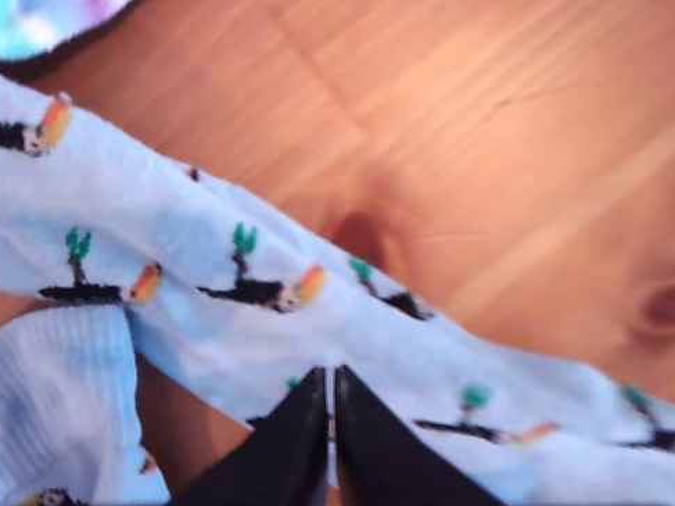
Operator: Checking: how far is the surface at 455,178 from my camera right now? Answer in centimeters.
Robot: 16.3 centimeters
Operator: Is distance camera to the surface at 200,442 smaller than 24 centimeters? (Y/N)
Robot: Y
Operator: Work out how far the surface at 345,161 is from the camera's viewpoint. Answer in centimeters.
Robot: 16.1 centimeters
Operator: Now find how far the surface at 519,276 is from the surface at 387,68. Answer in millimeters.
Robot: 64 millimeters
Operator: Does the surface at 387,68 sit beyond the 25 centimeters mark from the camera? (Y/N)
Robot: N
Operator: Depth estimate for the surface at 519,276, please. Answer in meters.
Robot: 0.166 meters
